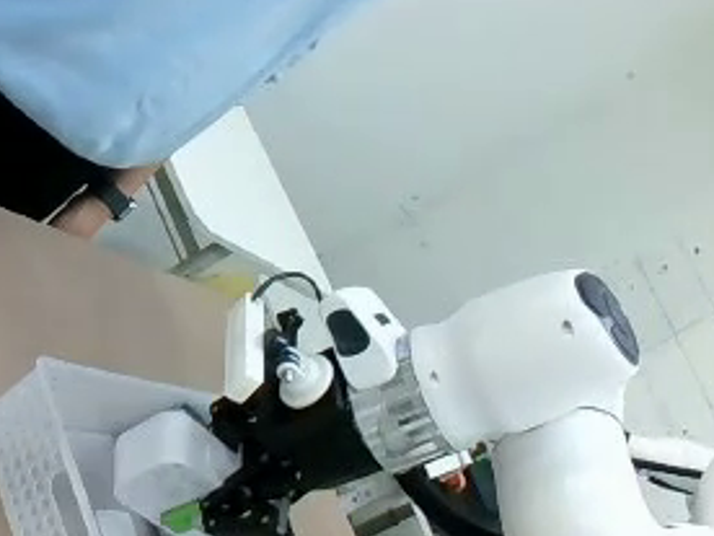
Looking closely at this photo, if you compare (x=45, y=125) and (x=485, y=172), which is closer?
(x=45, y=125)

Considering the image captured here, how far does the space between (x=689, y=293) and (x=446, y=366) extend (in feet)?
9.604

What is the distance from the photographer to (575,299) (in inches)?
22.01

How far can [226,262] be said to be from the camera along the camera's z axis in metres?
1.482

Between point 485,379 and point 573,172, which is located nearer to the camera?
point 485,379

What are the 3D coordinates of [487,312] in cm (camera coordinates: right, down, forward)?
(8.2, 2.6, 58.5)

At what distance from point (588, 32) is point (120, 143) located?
8.420 feet

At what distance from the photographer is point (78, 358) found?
2.644 feet

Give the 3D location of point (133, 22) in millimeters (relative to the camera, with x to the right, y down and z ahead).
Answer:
(-183, -210, 760)

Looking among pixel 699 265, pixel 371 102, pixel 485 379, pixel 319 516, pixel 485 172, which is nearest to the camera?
pixel 485 379

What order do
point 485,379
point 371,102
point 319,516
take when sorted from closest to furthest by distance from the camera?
1. point 485,379
2. point 319,516
3. point 371,102

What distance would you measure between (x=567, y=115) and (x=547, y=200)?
0.349 meters

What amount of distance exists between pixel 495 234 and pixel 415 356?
3.042 metres

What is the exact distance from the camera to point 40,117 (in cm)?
80.0

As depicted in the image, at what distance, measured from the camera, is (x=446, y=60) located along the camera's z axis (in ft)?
9.469

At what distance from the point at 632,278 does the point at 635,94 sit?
733 mm

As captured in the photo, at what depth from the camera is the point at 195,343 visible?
1.064m

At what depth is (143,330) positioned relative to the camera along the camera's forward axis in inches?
37.62

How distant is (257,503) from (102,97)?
0.394 metres

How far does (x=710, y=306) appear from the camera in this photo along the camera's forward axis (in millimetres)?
3236

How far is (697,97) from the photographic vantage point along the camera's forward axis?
11.382 feet

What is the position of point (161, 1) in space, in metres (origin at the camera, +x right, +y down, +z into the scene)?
(-0.157, -0.226, 0.755)

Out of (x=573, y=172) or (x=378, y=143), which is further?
(x=573, y=172)
